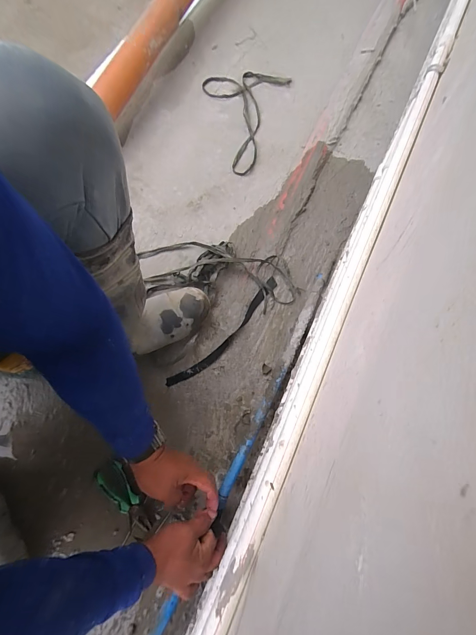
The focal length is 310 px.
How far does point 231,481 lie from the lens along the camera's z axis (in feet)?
1.854

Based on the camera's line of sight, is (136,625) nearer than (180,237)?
Yes

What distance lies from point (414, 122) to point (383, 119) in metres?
0.428

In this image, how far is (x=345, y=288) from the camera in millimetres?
467

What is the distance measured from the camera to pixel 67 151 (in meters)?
0.327

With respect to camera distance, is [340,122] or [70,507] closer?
[70,507]

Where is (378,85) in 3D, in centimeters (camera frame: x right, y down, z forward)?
(45.6, -74.8, 99.8)

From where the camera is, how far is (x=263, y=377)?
2.273 ft

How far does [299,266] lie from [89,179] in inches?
20.83

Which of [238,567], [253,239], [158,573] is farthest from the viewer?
[253,239]

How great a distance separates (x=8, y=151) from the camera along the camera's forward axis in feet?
1.019

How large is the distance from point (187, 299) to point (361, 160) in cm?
63.9

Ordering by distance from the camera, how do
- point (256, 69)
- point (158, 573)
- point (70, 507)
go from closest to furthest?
point (158, 573) → point (70, 507) → point (256, 69)

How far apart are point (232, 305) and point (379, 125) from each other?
2.320 feet

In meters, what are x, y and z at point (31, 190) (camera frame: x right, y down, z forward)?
(-0.210, -0.129, 0.328)

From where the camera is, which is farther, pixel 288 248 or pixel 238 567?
pixel 288 248

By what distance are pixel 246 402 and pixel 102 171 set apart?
0.504 metres

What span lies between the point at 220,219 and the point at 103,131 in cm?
50.5

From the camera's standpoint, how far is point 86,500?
64.8 centimetres

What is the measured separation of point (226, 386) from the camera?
0.693 meters

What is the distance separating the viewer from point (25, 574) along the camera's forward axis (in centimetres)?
33.7

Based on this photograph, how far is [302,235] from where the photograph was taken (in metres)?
0.809

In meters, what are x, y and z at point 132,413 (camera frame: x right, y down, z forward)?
(-0.149, 0.137, 0.444)
